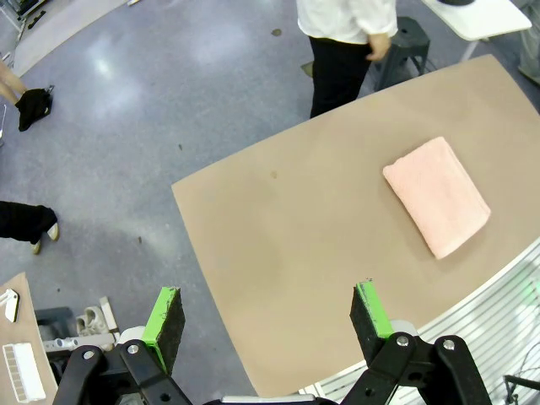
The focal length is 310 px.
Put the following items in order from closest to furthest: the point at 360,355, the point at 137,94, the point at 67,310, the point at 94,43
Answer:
1. the point at 360,355
2. the point at 67,310
3. the point at 137,94
4. the point at 94,43

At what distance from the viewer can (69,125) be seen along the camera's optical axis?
205.3 cm

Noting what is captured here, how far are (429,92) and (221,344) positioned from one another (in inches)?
58.47

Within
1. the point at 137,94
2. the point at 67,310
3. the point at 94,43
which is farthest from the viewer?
the point at 94,43

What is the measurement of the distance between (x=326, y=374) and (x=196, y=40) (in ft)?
7.746

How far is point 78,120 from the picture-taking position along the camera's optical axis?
205.3cm

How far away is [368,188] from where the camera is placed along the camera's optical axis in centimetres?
72.6

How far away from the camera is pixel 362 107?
791 millimetres

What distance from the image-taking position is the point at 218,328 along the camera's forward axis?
1526mm

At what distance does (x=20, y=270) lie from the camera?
1.758 metres

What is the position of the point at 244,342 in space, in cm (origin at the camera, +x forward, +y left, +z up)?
(65.9, 5.6, -31.4)

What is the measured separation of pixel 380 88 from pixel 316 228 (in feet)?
4.624

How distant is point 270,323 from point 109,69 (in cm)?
247.8

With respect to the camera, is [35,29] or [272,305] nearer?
[272,305]

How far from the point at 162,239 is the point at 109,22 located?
2.383 meters

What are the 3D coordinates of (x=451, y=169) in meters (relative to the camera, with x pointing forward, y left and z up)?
(0.655, -0.450, 0.094)

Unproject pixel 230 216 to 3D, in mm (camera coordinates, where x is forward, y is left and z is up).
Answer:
(745, 93, -22)

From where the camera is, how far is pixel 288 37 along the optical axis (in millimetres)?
2011

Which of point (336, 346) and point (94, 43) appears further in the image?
point (94, 43)

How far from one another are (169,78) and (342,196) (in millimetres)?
1835

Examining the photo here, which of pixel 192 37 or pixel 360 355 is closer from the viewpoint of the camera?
pixel 360 355

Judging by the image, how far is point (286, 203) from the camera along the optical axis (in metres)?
0.739

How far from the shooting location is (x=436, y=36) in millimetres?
1906
